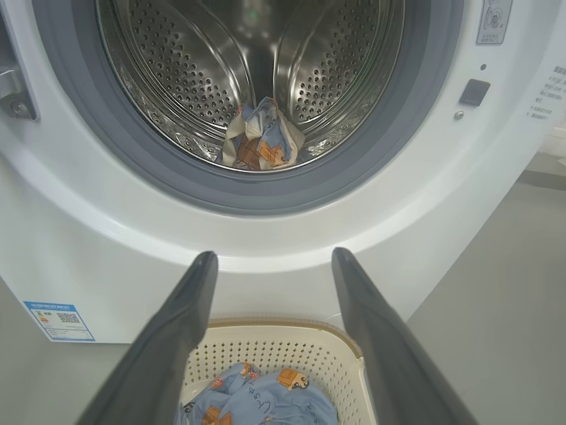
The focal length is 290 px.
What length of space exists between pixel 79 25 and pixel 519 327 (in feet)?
2.897

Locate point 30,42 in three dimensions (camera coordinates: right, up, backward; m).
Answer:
(-0.184, 0.124, -0.201)

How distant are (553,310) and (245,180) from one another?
2.703 feet

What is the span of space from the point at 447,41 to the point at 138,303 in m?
0.443

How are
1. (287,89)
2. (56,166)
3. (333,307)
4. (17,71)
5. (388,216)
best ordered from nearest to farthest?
1. (17,71)
2. (56,166)
3. (388,216)
4. (333,307)
5. (287,89)

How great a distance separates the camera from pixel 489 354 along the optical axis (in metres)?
0.566

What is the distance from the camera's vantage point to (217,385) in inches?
16.78

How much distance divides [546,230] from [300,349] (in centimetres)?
101.9

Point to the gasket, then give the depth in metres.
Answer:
(270, 198), 0.320 metres

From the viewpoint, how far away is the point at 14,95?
216mm

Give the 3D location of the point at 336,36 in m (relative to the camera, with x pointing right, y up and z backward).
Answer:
(0.093, 0.302, -0.492)

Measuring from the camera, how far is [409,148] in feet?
0.965

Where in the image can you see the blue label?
(61, 322)

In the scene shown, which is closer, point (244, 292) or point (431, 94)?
point (431, 94)

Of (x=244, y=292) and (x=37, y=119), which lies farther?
(x=244, y=292)

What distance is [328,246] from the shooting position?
0.369 m

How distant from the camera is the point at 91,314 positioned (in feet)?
1.289

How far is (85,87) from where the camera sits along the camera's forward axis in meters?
0.227

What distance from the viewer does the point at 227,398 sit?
41.6cm
